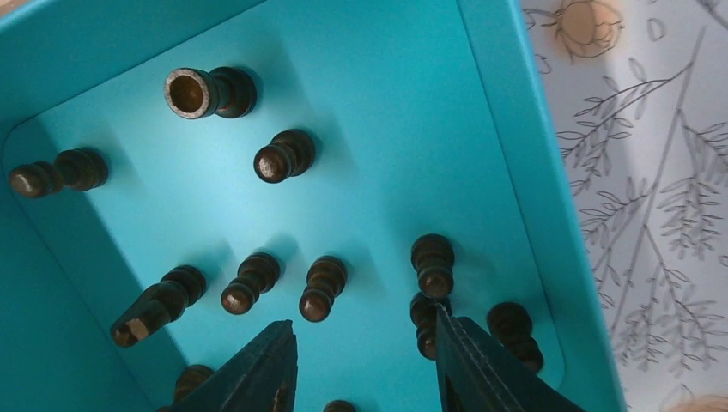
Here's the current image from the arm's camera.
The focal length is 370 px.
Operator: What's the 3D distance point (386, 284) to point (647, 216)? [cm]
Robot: around 9.7cm
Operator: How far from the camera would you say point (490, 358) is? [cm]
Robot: around 7.0cm
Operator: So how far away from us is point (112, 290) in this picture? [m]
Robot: around 0.157m
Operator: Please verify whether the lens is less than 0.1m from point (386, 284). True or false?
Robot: false
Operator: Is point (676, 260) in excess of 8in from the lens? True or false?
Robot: false
